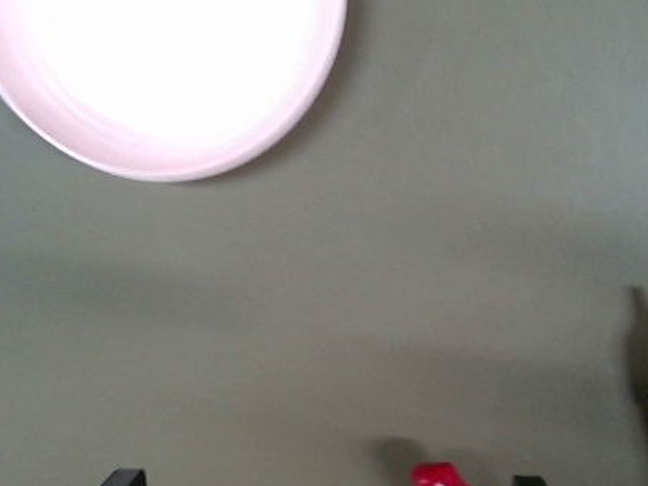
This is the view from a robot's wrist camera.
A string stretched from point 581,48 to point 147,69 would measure 24 cm.
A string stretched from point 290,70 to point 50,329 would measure 21 cm.
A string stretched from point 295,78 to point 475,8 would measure 11 cm.
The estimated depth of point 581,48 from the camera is 33 cm.
